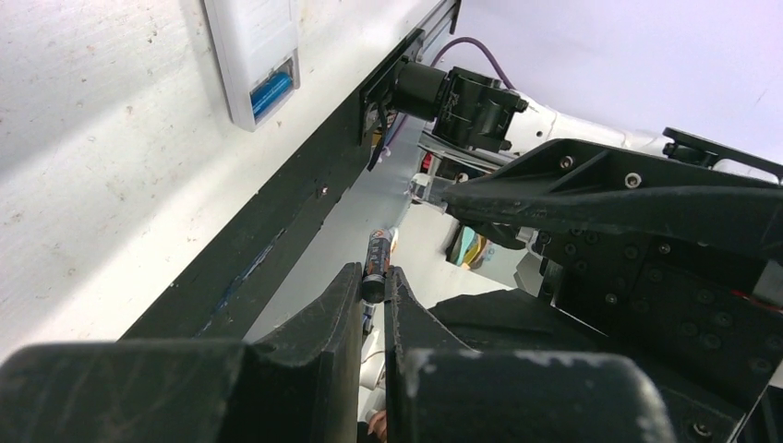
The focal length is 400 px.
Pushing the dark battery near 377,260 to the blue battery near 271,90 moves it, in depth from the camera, farther
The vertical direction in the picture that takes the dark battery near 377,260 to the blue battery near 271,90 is up.
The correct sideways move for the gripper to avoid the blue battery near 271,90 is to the right.
